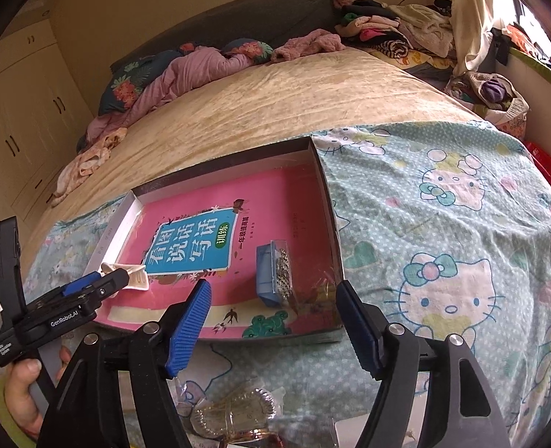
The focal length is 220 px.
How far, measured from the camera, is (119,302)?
20.8cm

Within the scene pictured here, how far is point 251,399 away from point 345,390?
62mm

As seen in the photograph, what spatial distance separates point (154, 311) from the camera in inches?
7.48

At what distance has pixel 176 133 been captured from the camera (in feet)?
1.82

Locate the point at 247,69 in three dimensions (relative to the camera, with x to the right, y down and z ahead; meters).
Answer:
(-0.155, -0.877, 1.045)

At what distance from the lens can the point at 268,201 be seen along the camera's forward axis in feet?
0.83

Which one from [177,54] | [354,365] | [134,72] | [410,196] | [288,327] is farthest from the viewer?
[177,54]

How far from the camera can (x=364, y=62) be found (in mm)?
666

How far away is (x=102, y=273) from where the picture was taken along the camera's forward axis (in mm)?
212

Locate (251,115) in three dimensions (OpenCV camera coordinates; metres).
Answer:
(-0.056, -0.253, 0.475)

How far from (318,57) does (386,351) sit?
3.984 feet

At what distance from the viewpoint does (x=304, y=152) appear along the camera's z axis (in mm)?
273

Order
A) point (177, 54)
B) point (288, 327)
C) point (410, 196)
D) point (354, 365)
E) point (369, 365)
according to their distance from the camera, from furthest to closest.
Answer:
point (177, 54) > point (410, 196) > point (288, 327) > point (354, 365) > point (369, 365)

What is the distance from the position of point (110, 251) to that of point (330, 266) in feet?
0.97

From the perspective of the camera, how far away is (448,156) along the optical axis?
0.23 m

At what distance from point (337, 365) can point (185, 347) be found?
0.346ft

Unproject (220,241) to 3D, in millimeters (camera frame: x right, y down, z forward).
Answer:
(-57, 18, 226)

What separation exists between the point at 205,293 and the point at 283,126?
0.36 metres

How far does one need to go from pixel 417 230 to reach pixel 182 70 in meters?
1.42

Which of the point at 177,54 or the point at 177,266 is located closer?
the point at 177,266

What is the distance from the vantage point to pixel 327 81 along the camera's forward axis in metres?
0.55

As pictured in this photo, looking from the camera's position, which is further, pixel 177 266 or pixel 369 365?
pixel 177 266

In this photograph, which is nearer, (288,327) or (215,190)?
(288,327)
